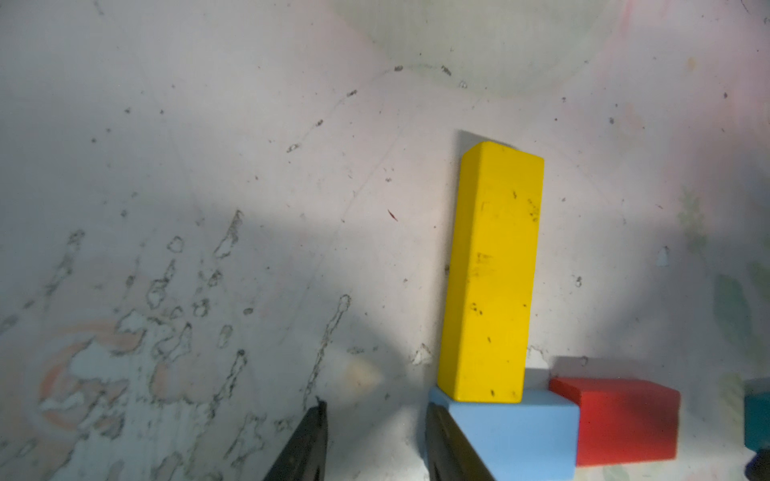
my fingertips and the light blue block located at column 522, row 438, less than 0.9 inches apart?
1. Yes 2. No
2

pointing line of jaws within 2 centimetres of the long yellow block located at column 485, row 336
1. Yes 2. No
2

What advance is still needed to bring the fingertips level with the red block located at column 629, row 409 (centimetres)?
1.2 centimetres.

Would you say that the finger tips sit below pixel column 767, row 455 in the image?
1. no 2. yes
1

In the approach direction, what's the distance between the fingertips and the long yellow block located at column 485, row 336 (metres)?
0.012 metres.

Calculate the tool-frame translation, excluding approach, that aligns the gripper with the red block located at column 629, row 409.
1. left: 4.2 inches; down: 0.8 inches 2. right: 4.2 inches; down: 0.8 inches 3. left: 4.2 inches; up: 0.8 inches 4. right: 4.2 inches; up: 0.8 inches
2

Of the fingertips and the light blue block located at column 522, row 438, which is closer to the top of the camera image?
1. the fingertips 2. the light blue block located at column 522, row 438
1

